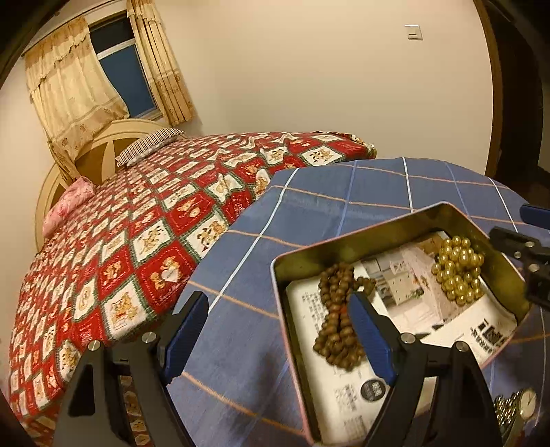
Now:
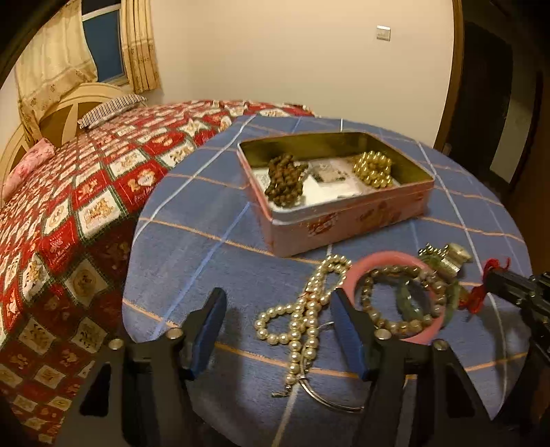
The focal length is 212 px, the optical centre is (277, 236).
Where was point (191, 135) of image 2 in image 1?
[222, 200]
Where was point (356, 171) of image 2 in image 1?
[437, 274]
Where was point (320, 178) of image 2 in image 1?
[391, 296]
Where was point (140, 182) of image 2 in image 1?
[164, 277]
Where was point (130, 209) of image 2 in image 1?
[157, 310]
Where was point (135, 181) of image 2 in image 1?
[158, 274]
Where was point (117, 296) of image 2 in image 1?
hidden
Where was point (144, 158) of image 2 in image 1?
[168, 237]
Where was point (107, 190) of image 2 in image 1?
[130, 281]
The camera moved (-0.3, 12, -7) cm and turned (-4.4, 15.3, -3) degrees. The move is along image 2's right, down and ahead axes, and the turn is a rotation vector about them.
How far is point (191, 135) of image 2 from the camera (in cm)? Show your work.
In image 1: (222, 200)
Lens distortion: too large to triangulate
Estimated depth ≈ 39.4 cm
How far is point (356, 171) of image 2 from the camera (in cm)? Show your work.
In image 1: (437, 274)
Lens distortion: too large to triangulate
Estimated depth ≈ 26.3 cm
